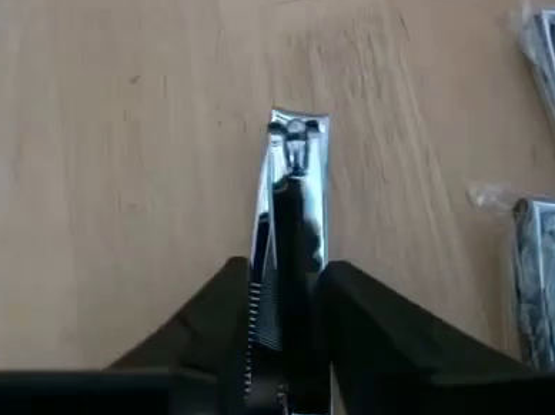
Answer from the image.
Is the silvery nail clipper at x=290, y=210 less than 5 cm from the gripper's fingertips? Yes.
